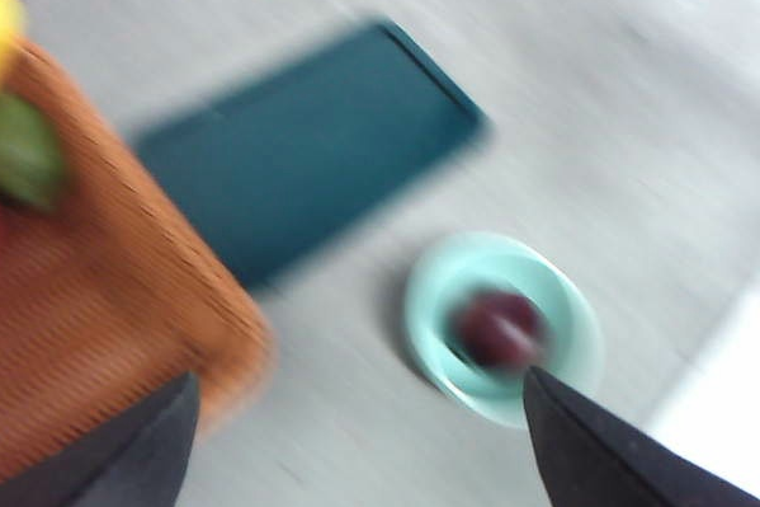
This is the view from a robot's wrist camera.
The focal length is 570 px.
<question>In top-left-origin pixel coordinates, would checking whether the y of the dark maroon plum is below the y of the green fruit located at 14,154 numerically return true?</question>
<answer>no</answer>
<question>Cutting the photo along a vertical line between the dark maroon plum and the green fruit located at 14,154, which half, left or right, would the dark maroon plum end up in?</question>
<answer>right</answer>
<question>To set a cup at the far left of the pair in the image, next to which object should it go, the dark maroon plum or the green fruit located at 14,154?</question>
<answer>the green fruit</answer>
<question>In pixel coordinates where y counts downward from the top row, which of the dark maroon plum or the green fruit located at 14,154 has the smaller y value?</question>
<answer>the green fruit</answer>
